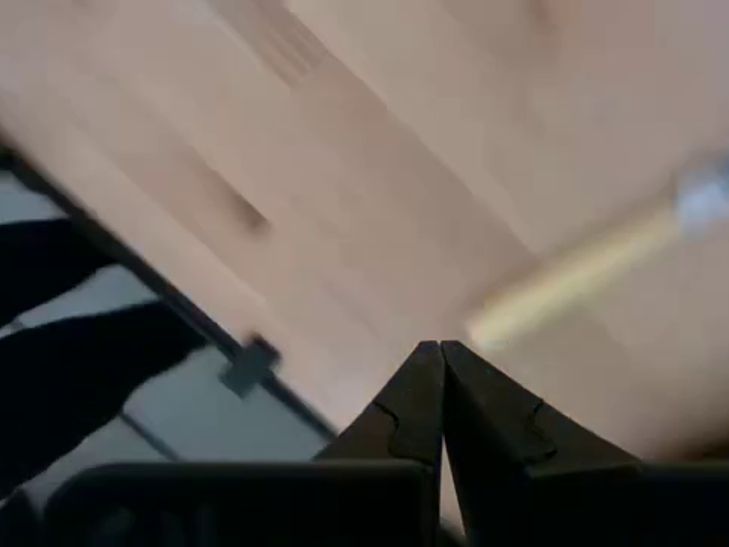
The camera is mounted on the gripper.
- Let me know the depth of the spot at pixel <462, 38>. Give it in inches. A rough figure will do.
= 8
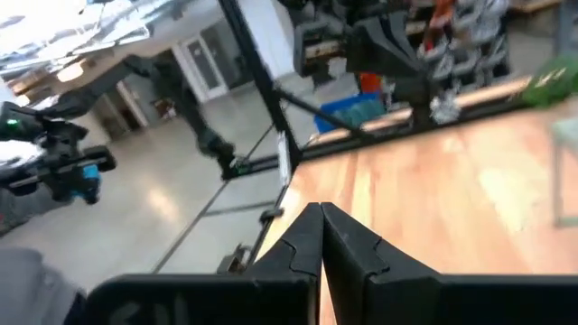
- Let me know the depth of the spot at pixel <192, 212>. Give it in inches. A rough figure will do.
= 111
